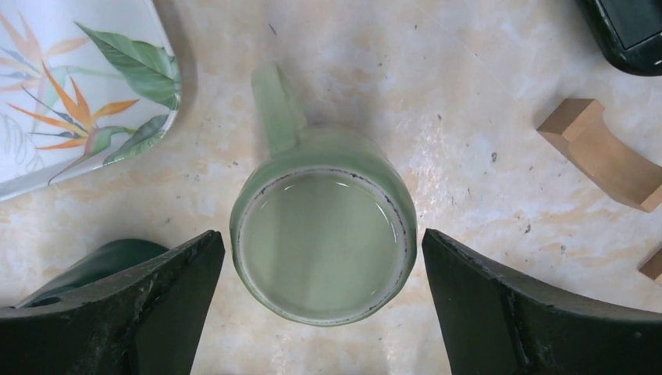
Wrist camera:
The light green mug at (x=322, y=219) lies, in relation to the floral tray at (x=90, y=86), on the right side of it in the image.
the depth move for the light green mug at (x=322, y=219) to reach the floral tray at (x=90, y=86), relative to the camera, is farther
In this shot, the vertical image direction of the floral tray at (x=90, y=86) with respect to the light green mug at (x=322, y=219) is up.
